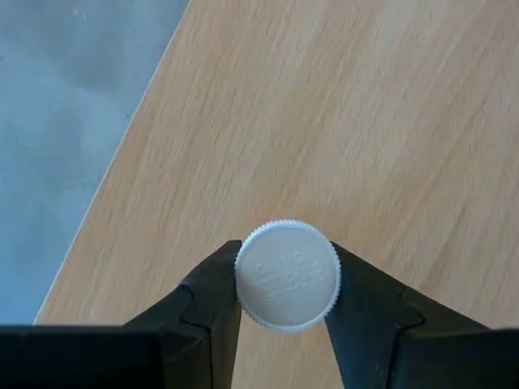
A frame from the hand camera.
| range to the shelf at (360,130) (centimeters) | 14.8 |
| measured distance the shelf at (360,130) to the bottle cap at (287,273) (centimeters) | 8.9 |
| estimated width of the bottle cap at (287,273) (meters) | 0.024 |
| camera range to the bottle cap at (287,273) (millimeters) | 82 |
